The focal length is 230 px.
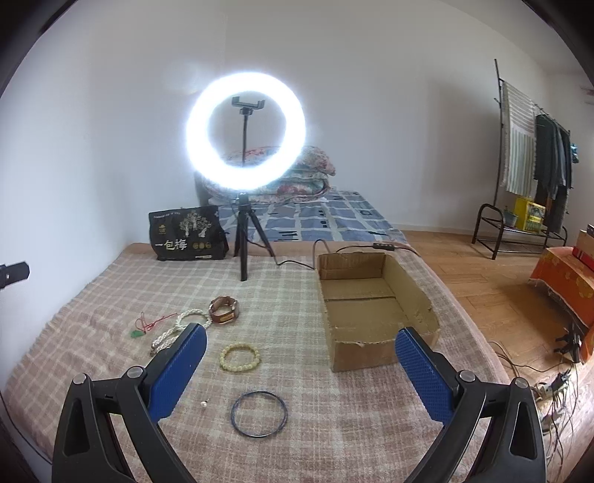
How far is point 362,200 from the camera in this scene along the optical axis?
54.30 inches

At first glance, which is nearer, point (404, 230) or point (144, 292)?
point (144, 292)

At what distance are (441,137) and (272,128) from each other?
137.3 centimetres

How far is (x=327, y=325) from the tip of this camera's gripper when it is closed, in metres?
0.191

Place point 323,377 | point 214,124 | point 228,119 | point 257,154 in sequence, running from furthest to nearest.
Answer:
1. point 228,119
2. point 214,124
3. point 257,154
4. point 323,377

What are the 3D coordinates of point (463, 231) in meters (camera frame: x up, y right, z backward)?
(0.254, 1.562, -1.757)

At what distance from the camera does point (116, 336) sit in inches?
12.41

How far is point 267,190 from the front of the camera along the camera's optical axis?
1.234 m

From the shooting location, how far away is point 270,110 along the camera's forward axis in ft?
4.691

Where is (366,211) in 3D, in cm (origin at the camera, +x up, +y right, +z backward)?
(24.1, 35.3, -113.4)

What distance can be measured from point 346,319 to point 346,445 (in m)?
0.223

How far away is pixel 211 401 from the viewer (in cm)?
24.2

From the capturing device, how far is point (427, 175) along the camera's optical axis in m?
1.581

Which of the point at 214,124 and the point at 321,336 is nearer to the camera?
the point at 321,336

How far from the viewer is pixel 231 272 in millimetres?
547

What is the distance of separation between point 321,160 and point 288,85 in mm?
830

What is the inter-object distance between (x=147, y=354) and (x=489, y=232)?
257.0 cm

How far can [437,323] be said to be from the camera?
0.283 m

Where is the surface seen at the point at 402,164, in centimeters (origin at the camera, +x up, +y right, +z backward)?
(73.5, 81.8, -156.5)

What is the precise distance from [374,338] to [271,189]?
3.496 ft

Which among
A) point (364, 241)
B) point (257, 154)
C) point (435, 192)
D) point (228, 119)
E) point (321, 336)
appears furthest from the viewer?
point (435, 192)

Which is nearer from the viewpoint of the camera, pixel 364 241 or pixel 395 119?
pixel 364 241

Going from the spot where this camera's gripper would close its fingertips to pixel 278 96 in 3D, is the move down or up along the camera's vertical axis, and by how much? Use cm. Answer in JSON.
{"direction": "up", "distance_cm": 36.4}

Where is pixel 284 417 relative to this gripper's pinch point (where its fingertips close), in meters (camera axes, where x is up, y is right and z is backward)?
(-0.157, -0.019, -0.099)

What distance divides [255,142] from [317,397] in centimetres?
169.8

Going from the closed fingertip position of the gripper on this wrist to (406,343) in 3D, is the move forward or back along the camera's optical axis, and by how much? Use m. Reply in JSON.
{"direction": "back", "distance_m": 0.037}

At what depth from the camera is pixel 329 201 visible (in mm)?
1320
